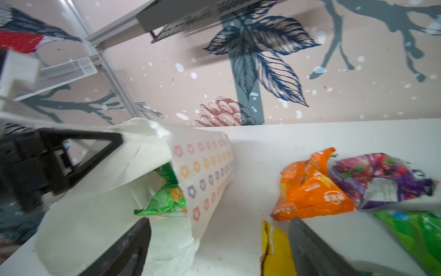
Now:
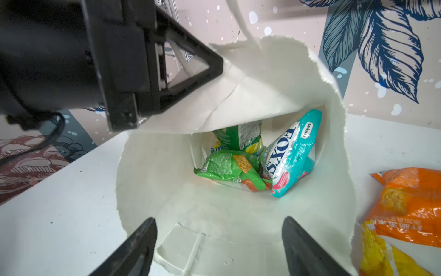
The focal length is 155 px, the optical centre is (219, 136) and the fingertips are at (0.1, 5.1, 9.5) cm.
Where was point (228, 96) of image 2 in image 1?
[136, 153]
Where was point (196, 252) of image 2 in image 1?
out of view
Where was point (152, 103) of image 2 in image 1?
[60, 185]
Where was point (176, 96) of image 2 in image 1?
[84, 172]
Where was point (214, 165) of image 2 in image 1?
[154, 202]
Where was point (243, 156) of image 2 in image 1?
[177, 187]
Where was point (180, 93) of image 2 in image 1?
[86, 169]
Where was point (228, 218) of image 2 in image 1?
[163, 244]
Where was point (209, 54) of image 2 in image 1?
[107, 135]
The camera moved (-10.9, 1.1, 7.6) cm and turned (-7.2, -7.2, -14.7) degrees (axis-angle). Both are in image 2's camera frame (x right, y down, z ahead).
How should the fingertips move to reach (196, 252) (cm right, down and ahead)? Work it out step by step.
Same point in image 1: out of view, so can't triangulate
Estimated depth ≈ 15.4 cm
Right of the camera ≈ -2.3 cm
Down from the camera ≈ 10.8 cm
From the fingertips = (right, down, depth) - fingertips = (-2.3, 10.8, 15.4) - (0.1, 5.1, 9.5) = (-2.4, 5.7, 5.9) cm
Between the fingers? no
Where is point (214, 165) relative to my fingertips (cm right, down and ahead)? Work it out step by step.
Same point in image 1: (154, 202)
Lens distortion: small
With the camera's turn undone = (154, 202) rotated by (7.2, 7.2, 14.7) degrees = (167, 163)
Disparity in x = 167 - 214 = -47 px
Pixels from centre = 167 - 219 = -52 px
Depth = (focal length * move right - pixels from centre * move ahead) / disparity = (155 * (-10.9) - (-52) * 7.6) / (-47) = (-1689.5 - (-395.2)) / (-47) = -1294.3 / (-47) = 27.5 cm
Right of the camera ≈ -0.8 cm
Down from the camera ≈ 4.9 cm
From the fingertips = (right, down, depth) - fingertips = (-0.8, 4.9, 27.5) - (0.1, 5.1, 9.5) = (-0.9, -0.2, 18.0) cm
Between the fingers? no
